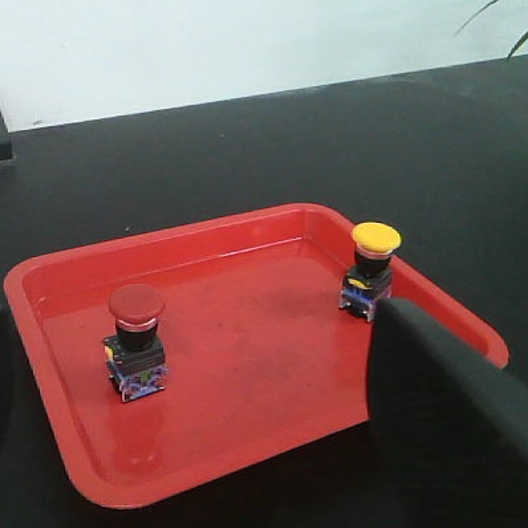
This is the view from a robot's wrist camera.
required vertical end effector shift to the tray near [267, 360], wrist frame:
Down: 24.1 cm.
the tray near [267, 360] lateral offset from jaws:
Right: 5.9 cm.
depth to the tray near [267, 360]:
50.6 cm.
